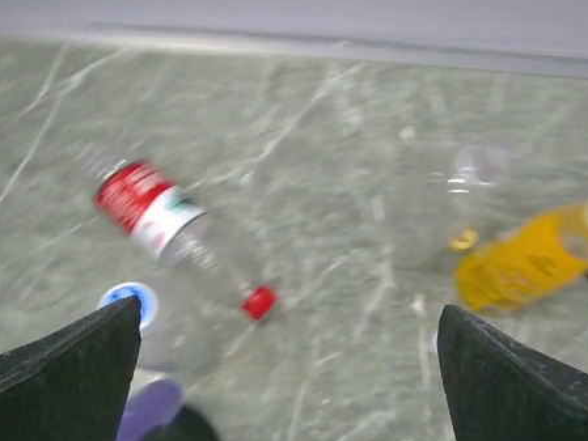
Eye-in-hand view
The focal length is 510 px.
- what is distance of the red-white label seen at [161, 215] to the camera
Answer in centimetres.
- It's roughly 46.2 centimetres from the lens.
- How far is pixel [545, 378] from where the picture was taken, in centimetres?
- 8.6 centimetres, roughly.
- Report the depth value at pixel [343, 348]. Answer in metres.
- Its depth is about 0.496 metres.
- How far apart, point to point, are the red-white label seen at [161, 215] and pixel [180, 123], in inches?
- Around 5.6 inches, point to point.
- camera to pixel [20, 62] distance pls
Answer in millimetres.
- About 573 millimetres.
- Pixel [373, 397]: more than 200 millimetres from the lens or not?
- Yes.
